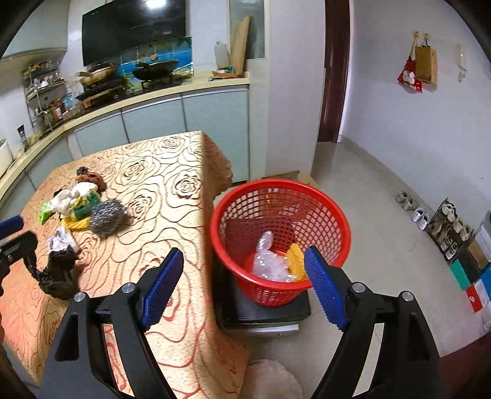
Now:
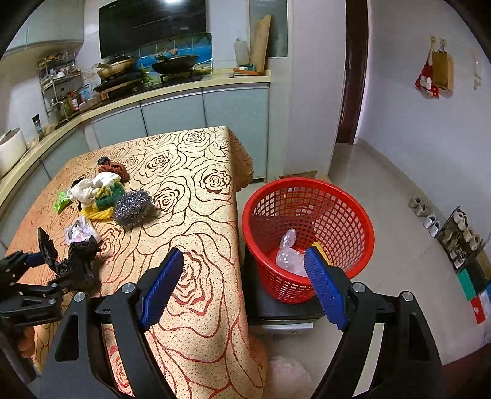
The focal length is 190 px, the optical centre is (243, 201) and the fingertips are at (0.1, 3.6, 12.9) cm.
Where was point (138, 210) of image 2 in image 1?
[111, 219]
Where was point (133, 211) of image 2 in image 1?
[106, 220]
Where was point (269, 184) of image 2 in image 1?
[239, 188]
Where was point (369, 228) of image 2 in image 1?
[345, 227]
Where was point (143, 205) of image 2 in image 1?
[115, 214]
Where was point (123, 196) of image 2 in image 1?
[98, 206]
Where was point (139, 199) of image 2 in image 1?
[111, 208]
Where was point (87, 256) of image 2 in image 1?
[66, 265]
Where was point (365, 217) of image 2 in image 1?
[342, 215]
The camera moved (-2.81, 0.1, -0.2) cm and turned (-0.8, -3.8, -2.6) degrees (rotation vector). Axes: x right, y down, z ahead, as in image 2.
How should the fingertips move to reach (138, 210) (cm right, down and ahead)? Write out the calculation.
In image 1: (111, 219)
Lens distortion: too large to triangulate
Estimated depth ≈ 23.8 cm
Right of the camera ≈ -15.0 cm
Down from the camera ≈ 1.2 cm
Offset = (right, down, depth) − fingertips = (-15.0, 1.2, 23.8) − (0.1, 3.6, 12.9) = (-15.1, -2.4, 10.9) cm
Between the fingers? no
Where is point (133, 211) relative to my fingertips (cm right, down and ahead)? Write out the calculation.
In image 1: (106, 220)
Lens distortion: too large to triangulate
Estimated depth ≈ 23.5 cm
Right of the camera ≈ -15.7 cm
Down from the camera ≈ 1.4 cm
Offset = (right, down, depth) − fingertips = (-15.7, 1.4, 23.5) − (0.1, 3.6, 12.9) = (-15.8, -2.2, 10.6) cm
Between the fingers? no
